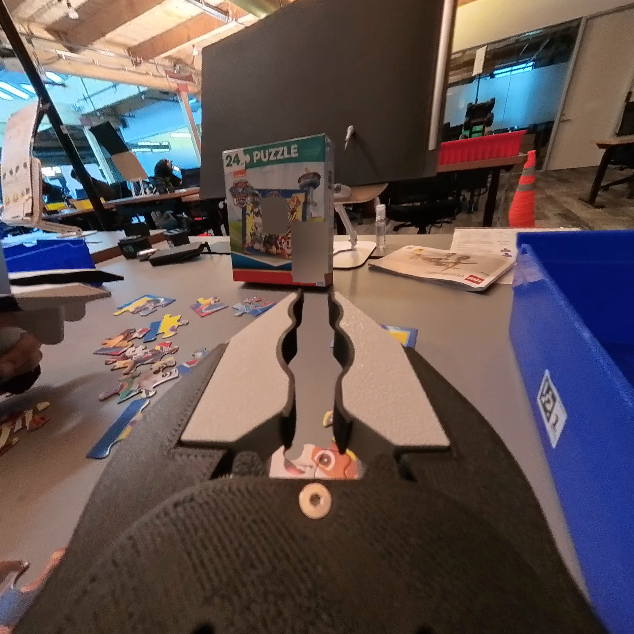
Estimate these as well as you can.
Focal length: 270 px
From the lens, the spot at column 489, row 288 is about 37.1 cm away.
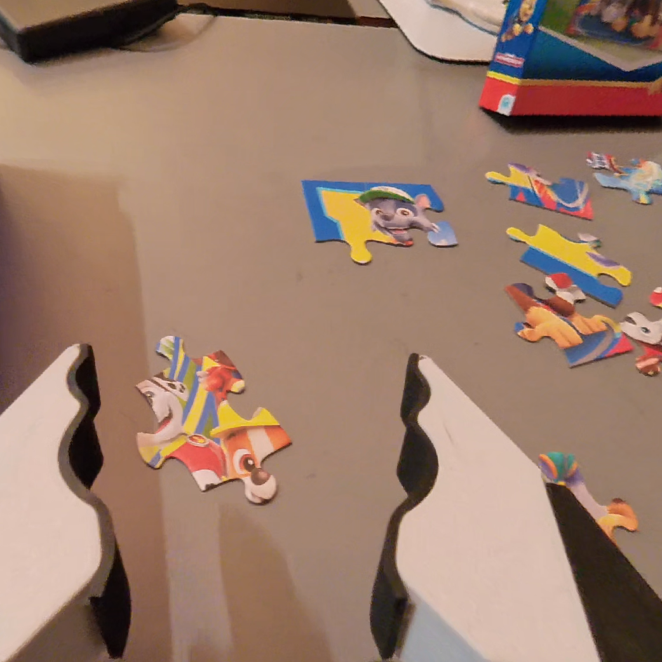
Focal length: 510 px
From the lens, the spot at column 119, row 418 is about 20.0 cm away.
